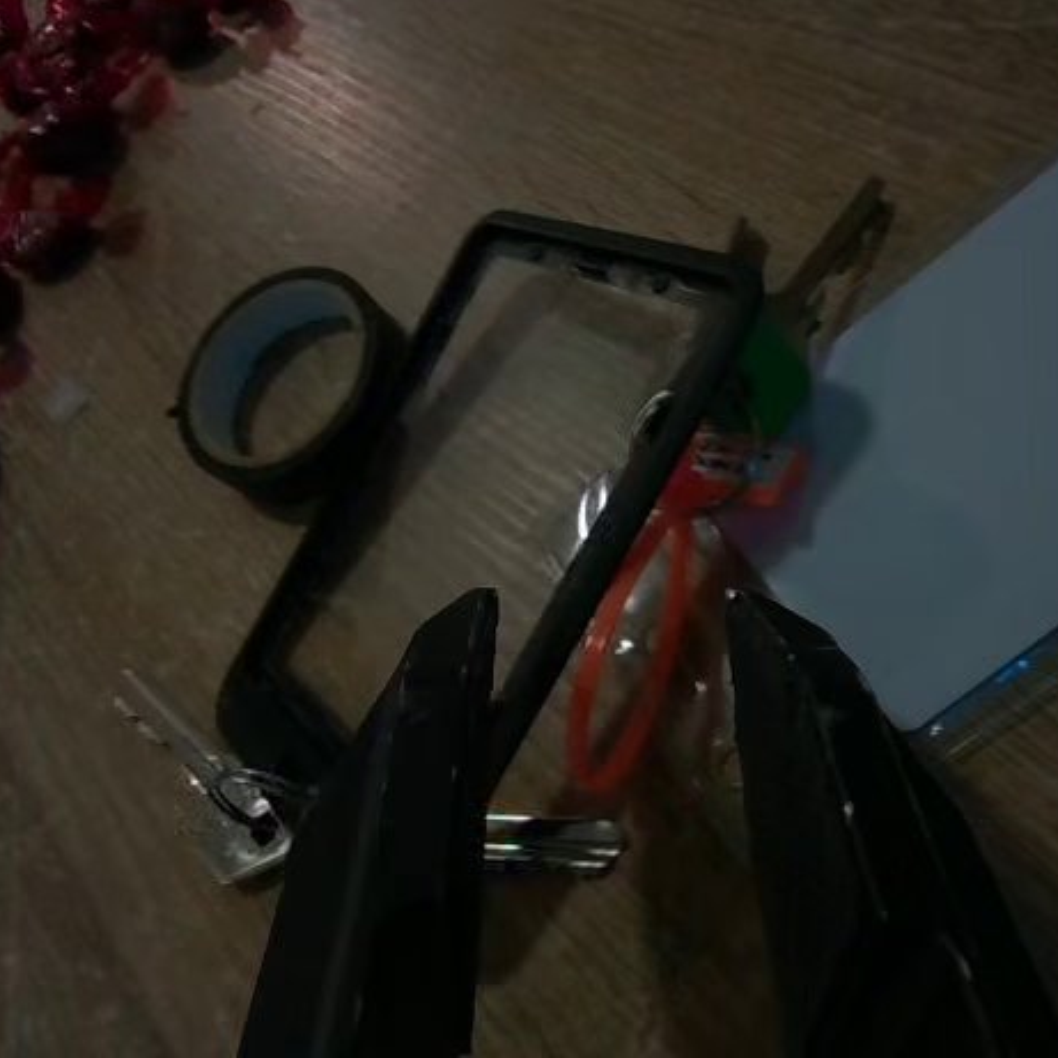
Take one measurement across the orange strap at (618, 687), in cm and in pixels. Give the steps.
Real size ≈ 4.4 cm
Endpoints: (588, 793), (670, 513)
Size in the image = sqrt((670 - 588)^2 + (793 - 513)^2) = 292 px
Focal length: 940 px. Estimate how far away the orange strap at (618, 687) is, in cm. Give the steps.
Depth = focal length * real size / size in the image = 940 * 4.4 / 292 = 14.2 cm
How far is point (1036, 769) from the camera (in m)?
0.121
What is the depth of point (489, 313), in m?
0.174
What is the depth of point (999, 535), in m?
0.133
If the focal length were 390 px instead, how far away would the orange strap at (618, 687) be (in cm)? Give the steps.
Depth = focal length * real size / size in the image = 390 * 4.4 / 292 = 5.9 cm
